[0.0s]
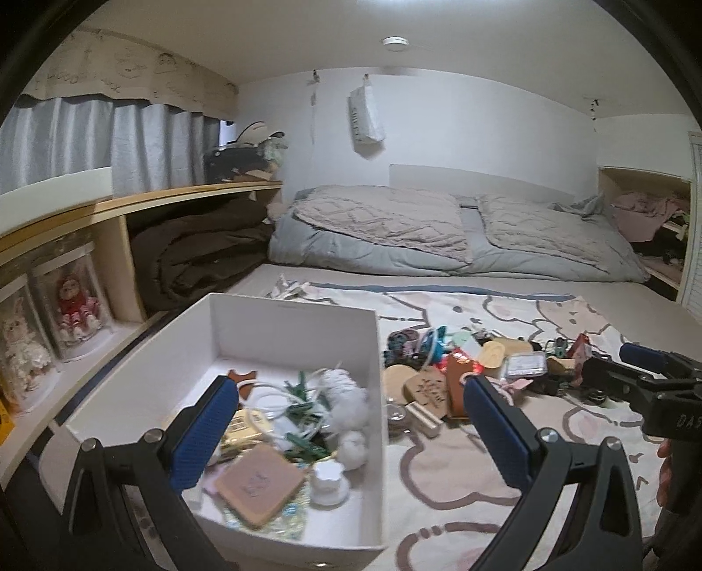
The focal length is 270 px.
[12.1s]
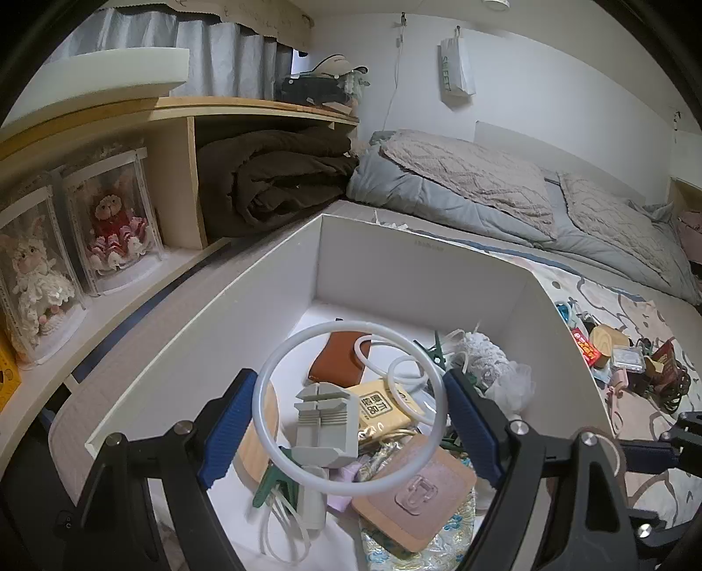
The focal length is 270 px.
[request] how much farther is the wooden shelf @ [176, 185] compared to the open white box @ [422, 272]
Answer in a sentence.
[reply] I'd say 6.7 centimetres.
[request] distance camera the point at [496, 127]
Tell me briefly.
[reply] 91.7 centimetres, roughly.
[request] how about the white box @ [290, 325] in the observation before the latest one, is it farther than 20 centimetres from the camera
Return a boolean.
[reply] true
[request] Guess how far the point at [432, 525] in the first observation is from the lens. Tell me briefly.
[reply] Depth: 18.6 centimetres.
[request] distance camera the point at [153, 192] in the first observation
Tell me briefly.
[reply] 46.7 centimetres or so.
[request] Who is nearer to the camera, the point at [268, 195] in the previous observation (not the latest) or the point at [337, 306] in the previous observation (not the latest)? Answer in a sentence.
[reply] The point at [337, 306] in the previous observation (not the latest) sits closer.
